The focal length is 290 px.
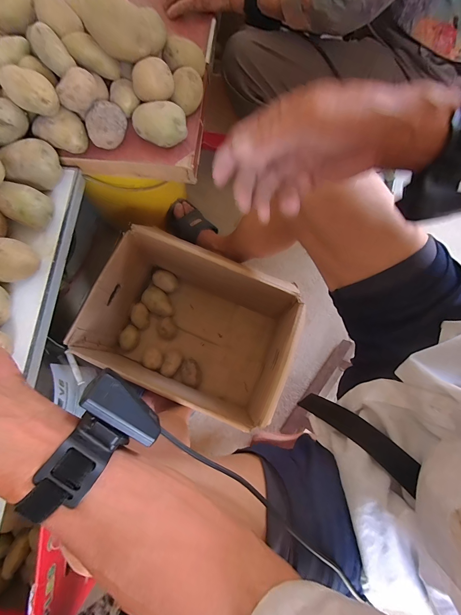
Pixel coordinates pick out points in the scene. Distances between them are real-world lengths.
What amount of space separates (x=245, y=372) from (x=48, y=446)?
0.596 meters

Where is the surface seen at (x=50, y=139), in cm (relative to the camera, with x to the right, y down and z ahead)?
(-26.3, -24.5, 41.9)

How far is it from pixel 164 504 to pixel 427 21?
0.779 m

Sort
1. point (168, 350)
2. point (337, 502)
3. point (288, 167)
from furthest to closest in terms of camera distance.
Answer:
point (168, 350)
point (337, 502)
point (288, 167)

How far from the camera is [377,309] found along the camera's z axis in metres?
0.391

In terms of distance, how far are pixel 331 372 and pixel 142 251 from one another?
0.567 m

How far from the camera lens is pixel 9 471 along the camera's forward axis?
0.615ft

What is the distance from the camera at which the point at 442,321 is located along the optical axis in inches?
14.30

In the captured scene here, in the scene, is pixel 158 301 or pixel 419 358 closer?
pixel 419 358

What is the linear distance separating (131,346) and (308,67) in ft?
2.374

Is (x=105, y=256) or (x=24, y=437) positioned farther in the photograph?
(x=105, y=256)

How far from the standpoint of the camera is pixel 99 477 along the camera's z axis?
0.685 ft

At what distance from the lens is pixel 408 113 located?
23.2 centimetres

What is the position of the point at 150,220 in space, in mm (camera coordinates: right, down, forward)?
(-221, -240, 797)

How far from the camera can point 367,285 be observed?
39.1cm

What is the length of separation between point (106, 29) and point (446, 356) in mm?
599

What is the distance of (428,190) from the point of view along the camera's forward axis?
253 millimetres

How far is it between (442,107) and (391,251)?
0.159 metres

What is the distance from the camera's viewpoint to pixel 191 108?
1.471ft

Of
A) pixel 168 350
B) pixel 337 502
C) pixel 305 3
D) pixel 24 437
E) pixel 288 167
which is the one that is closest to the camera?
pixel 24 437

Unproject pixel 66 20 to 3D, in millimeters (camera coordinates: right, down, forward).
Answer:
(-235, -410, 412)

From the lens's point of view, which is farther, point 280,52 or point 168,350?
point 168,350

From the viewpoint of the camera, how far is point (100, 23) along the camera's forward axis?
1.209 feet
